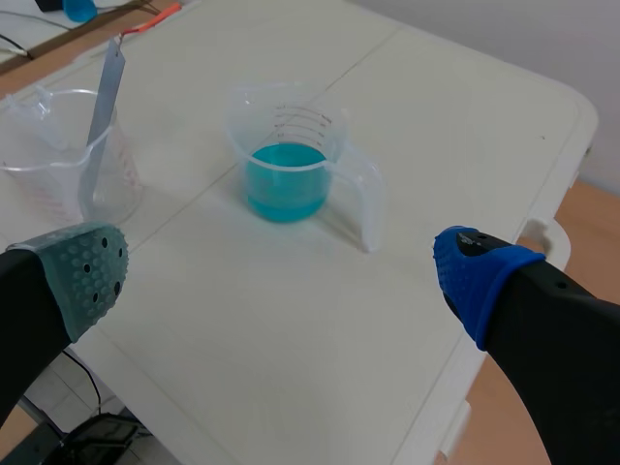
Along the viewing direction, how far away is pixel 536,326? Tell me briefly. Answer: 3.0 in or so.
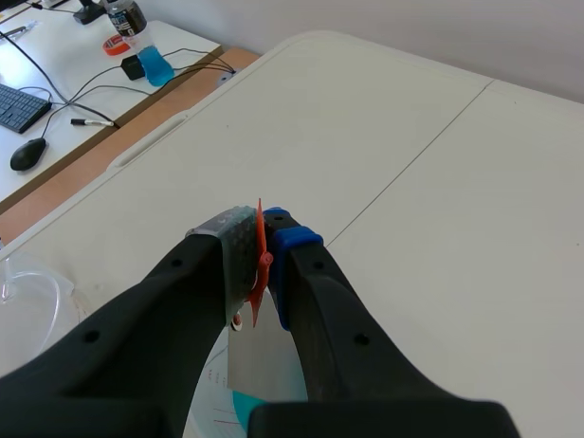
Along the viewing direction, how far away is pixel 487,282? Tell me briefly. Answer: 10.3 in or so.
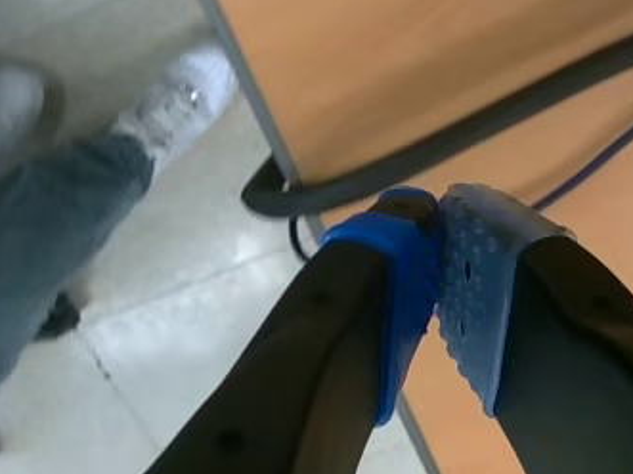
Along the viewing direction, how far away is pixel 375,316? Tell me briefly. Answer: 4.1 in or so.
